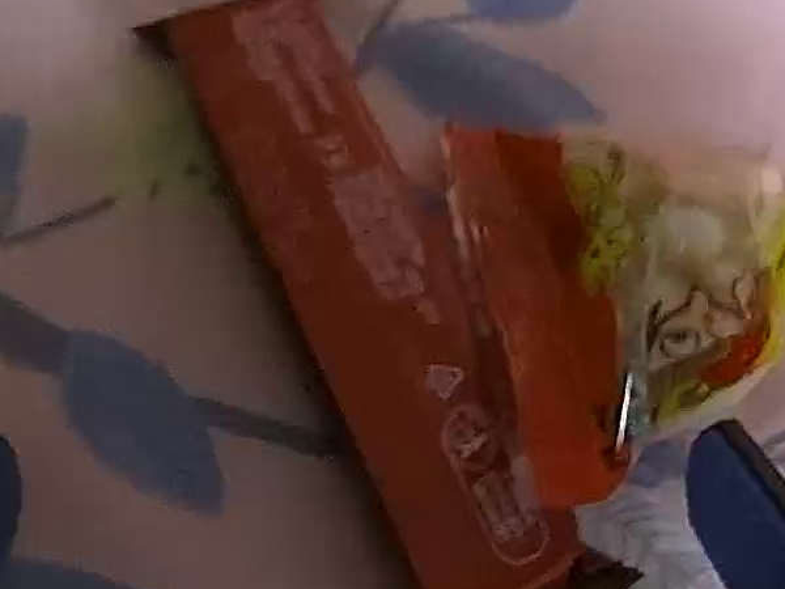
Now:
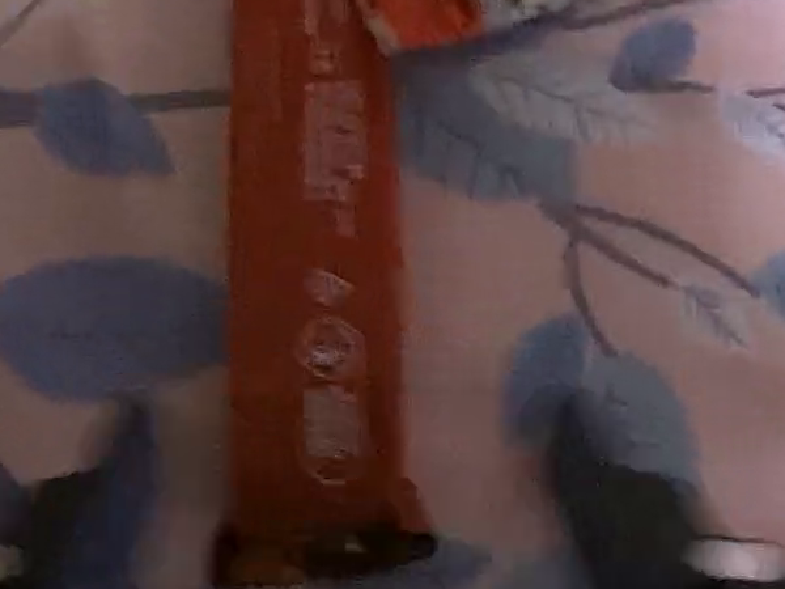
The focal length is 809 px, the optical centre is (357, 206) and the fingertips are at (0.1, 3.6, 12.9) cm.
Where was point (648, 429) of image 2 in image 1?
out of view
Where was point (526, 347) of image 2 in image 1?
out of view
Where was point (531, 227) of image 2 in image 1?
out of view
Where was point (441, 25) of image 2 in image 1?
[582, 469]
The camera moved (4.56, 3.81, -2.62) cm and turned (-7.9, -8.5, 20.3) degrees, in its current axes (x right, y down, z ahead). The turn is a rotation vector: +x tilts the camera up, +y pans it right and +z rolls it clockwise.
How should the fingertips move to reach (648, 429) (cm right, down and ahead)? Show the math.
In image 1: out of view, so can't triangulate
Depth by eye ≈ 12.5 cm
Right of the camera ≈ 4.8 cm
Down from the camera ≈ 3.7 cm
From the fingertips = (right, down, depth) − fingertips = (4.8, 3.7, 12.5) − (0.1, 3.6, 12.9) = (4.7, 0.1, -0.4) cm
Is that point where the fingertips would close? maybe
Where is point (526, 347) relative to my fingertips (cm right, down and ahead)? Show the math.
In image 1: out of view, so can't triangulate
Depth by eye ≈ 13.2 cm
Right of the camera = (x − centre x) × depth / focal length = (526 − 357) × 13.2 / 809 = 2.8 cm
Down from the camera = (y − centre y) × depth / focal length = (347 − 206) × 13.2 / 809 = 2.3 cm
From the fingertips = (right, down, depth) − fingertips = (2.8, 2.3, 13.2) − (0.1, 3.6, 12.9) = (2.7, -1.3, 0.3) cm
Is that point where the fingertips would close? maybe
